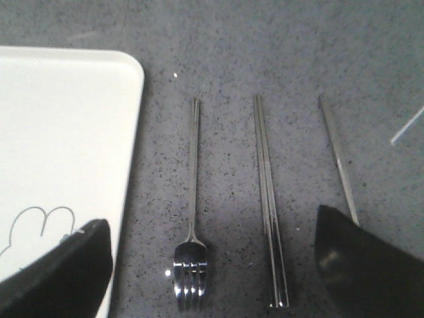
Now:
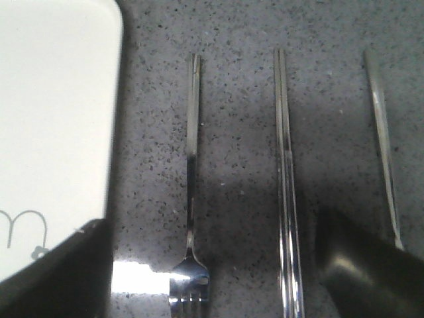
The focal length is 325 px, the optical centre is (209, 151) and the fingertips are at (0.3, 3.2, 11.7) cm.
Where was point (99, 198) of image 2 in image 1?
[119, 195]
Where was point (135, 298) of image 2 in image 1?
[144, 277]
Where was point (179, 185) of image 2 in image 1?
[183, 188]
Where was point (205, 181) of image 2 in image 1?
[203, 185]
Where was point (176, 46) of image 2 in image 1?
[182, 93]
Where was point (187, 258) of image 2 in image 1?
[188, 240]
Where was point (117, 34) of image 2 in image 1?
[139, 84]
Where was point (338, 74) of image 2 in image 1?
[301, 112]
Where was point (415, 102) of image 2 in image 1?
[360, 130]
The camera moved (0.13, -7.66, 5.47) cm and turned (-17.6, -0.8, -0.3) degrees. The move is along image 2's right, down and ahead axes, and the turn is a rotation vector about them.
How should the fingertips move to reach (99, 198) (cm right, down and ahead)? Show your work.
Match in image 1: (119, 195)
Lens distortion: small
Without the rotation = (119, 195) rotated by (17.6, 0.8, 0.3) degrees = (123, 94)
Disparity in y = 94 - 198 = -104 px
Pixels from centre = 94 - 151 = -57 px
Depth = (focal length * move down - pixels from centre * move ahead) / disparity = (325 * (-7.66) - (-57) * 5.47) / (-104) = (-2489.5 - (-311.79)) / (-104) = -2177.71 / (-104) = 20.9 cm
Right of the camera = (x - centre x) * depth / focal length = (99 - 209) * 20.9 / 325 = -7.1 cm
Down from the camera = (y - centre y) * depth / focal length = (198 - 151) * 20.9 / 325 = 3.0 cm
Offset = (right, down, depth) - fingertips = (-7.1, 3.0, 20.9) - (0.3, 3.2, 11.7) = (-7.4, -0.2, 9.2) cm
Would closing now pinch that exact spot? no
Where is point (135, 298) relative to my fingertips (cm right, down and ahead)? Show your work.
Match in image 1: (144, 277)
Lens distortion: small
Without the rotation = (144, 277) rotated by (17.6, 0.8, 0.3) degrees = (152, 171)
Disparity in y = 171 - 298 = -127 px
Pixels from centre = 171 - 151 = 20 px
Depth = (focal length * move down - pixels from centre * move ahead) / disparity = (325 * (-7.66) - 20 * 5.47) / (-127) = (-2489.5 - 109.4) / (-127) = -2598.9 / (-127) = 20.5 cm
Right of the camera = (x - centre x) * depth / focal length = (135 - 209) * 20.5 / 325 = -4.7 cm
Down from the camera = (y - centre y) * depth / focal length = (298 - 151) * 20.5 / 325 = 9.3 cm
Offset = (right, down, depth) - fingertips = (-4.7, 9.3, 20.5) - (0.3, 3.2, 11.7) = (-5.0, 6.1, 8.8) cm
Would closing now pinch that exact spot? no
